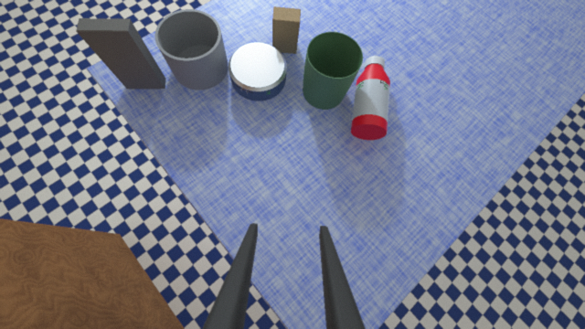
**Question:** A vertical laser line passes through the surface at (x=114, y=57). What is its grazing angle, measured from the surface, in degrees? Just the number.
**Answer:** 0

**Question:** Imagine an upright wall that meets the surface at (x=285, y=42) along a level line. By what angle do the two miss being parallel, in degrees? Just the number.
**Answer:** 0

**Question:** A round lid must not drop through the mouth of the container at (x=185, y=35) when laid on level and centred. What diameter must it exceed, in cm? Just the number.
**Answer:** 8

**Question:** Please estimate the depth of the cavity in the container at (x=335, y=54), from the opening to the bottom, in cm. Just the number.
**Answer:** 8

